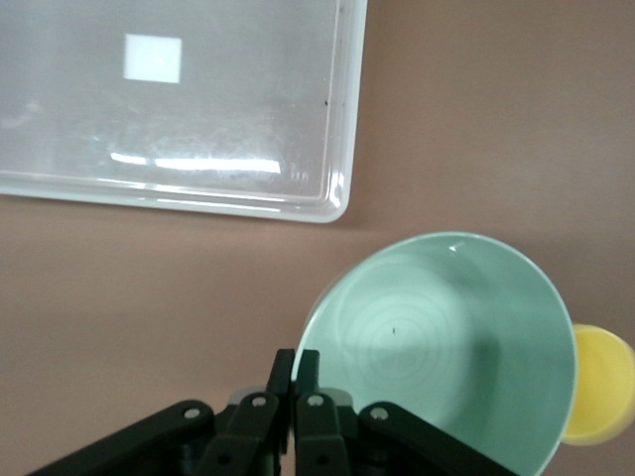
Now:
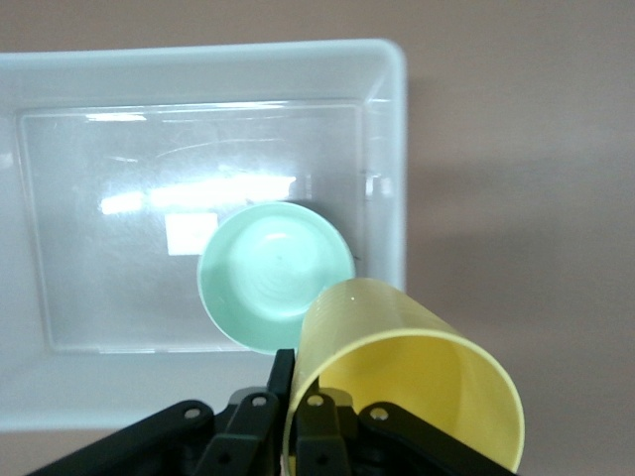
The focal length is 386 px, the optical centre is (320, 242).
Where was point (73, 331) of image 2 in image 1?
[5, 152]
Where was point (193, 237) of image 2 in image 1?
[152, 61]
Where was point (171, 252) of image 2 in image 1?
[129, 76]
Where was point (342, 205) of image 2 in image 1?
[314, 45]
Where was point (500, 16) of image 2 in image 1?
out of view
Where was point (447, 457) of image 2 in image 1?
on the gripper
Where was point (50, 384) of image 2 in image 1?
out of view
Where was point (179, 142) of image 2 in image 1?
out of view
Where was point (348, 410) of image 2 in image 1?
on the gripper
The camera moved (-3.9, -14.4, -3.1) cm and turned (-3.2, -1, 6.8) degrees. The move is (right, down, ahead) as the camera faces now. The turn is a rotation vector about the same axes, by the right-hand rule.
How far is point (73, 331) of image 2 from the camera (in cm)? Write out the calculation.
Match in image 1: (5, 152)
Lens distortion: small
With the camera's turn undone = (5, 152) rotated by (3.2, 1, -6.8) degrees = (3, 168)
Parallax in y = 168 - 331 = -163 px
Pixels from centre = 168 - 242 = -74 px
Depth = (focal length * move down - pixels from centre * move ahead) / parallax = (386 * (-14.4) - (-74) * (-3.1)) / (-163) = (-5558.4 - 229.4) / (-163) = -5787.8 / (-163) = 35.5 cm
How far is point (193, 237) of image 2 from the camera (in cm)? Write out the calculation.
Match in image 1: (152, 61)
Lens distortion: small
With the camera's turn undone = (152, 61) rotated by (3.2, 1, -6.8) degrees = (134, 57)
Parallax in y = 57 - 237 = -180 px
Pixels from centre = 57 - 242 = -185 px
Depth = (focal length * move down - pixels from centre * move ahead) / parallax = (386 * (-14.4) - (-185) * (-3.1)) / (-180) = (-5558.4 - 573.5) / (-180) = -6131.9 / (-180) = 34.1 cm
